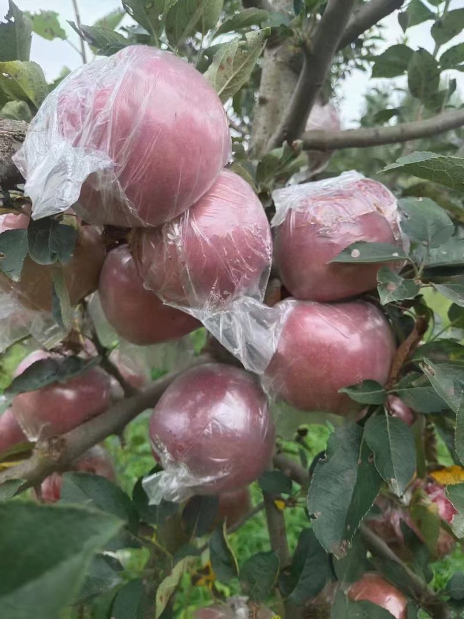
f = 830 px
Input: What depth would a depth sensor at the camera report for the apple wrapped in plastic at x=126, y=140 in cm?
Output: 43.4
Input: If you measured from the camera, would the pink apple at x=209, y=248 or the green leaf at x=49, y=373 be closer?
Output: pink apple
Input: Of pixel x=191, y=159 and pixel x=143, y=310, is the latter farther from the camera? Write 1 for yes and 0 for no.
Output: 1
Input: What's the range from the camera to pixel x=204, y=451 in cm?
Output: 51.8
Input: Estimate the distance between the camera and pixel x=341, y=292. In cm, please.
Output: 51.4
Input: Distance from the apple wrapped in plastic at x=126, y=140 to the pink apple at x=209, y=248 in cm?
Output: 7.6
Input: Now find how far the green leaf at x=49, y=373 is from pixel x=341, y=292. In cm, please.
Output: 22.3
